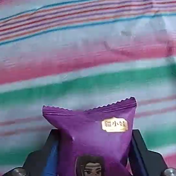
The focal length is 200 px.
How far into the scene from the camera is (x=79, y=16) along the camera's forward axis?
166mm

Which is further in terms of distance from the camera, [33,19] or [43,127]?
[33,19]

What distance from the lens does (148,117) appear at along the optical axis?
0.426 feet

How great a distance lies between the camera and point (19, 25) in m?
0.171

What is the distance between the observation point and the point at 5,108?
14.4cm

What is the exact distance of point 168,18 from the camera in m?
0.154

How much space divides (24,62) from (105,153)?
0.100 m

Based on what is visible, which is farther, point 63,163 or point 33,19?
point 33,19

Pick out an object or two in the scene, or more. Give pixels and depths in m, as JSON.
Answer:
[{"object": "purple snack packet", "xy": [92, 147], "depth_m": 0.097}]

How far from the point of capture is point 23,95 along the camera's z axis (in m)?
0.146

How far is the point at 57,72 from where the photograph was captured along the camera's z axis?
149mm

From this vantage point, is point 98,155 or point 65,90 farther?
point 65,90

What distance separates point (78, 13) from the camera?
0.548 feet

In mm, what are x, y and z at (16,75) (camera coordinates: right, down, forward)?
(-57, -9, 152)

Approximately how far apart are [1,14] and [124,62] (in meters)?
0.132

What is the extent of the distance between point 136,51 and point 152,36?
2.0 centimetres

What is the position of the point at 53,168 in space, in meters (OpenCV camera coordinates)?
(-0.017, 0.040, 0.095)

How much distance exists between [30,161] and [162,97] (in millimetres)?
96
